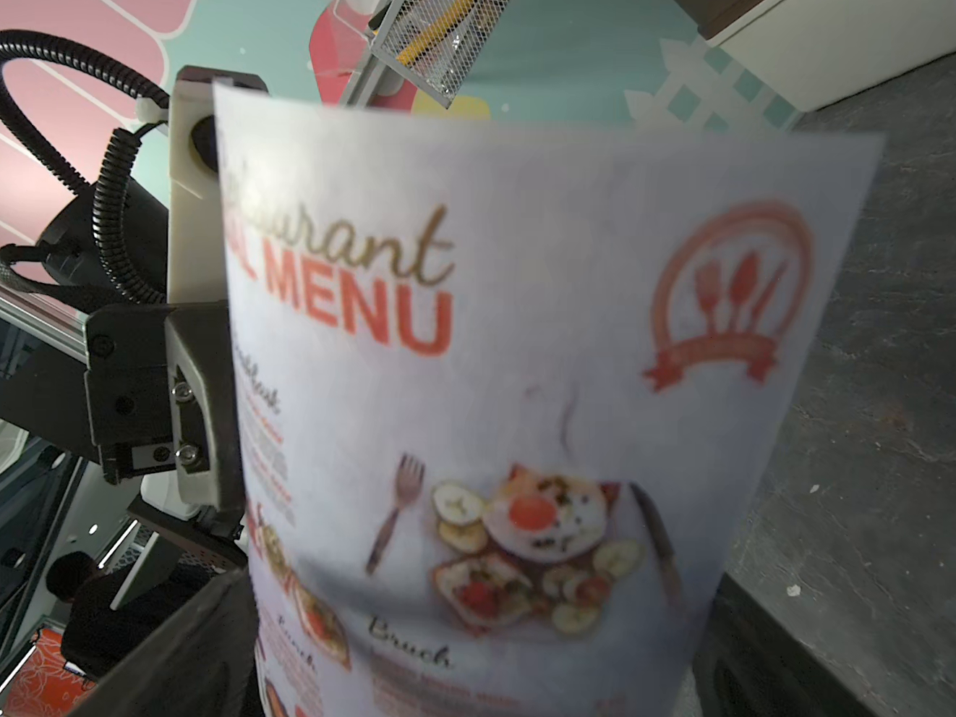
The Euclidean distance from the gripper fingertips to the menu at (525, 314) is 0.07m.
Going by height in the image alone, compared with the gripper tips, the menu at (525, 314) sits higher.
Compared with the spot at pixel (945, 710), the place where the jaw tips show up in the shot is higher.
